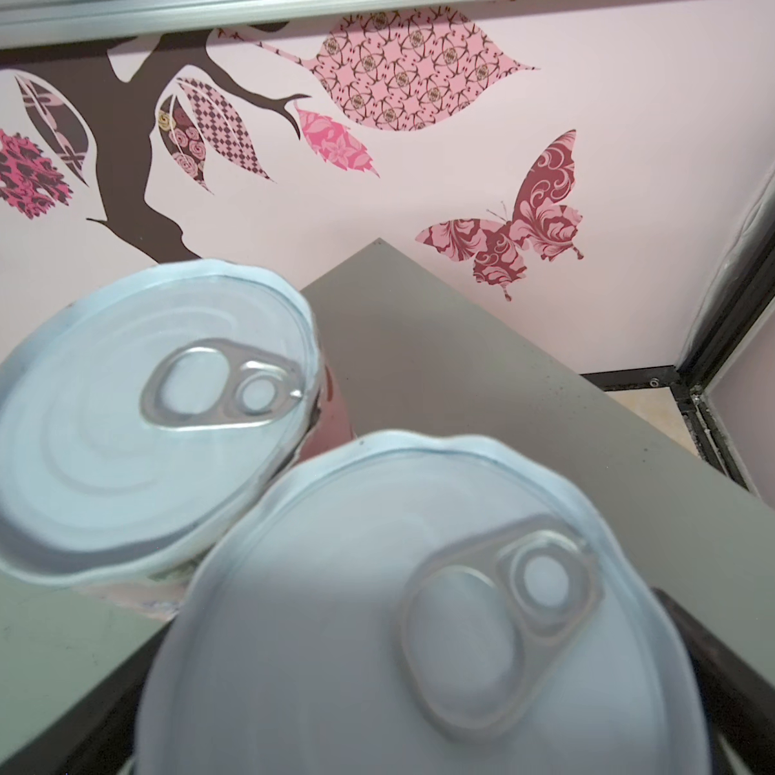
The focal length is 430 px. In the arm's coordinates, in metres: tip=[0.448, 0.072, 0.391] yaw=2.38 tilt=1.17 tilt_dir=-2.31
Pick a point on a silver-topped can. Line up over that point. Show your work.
Silver-topped can: at (148, 410)
Spot straight below the gripper: (421, 614)
Gap right in the image ≈ -0.054 m
Gap up in the image ≈ 0.031 m
Image right, in the arm's axes = (cos(yaw), sin(yaw)) = (cos(2.38), sin(2.38)) = (-0.724, 0.690)
Image up, in the arm's axes = (-sin(yaw), cos(yaw)) = (-0.690, -0.724)
Move = gap right × image right + gap up × image up = -0.054 × (-0.724, 0.690) + 0.031 × (-0.690, -0.724) = (0.018, -0.060) m
New position = tip + move = (0.448, 0.072) + (0.018, -0.060) = (0.466, 0.012) m
Distance to move = √(0.018² + (-0.060)²) = 0.063 m
Lined up before the move (within 0.02 m)? 0.063 ≥ 0.02, so no
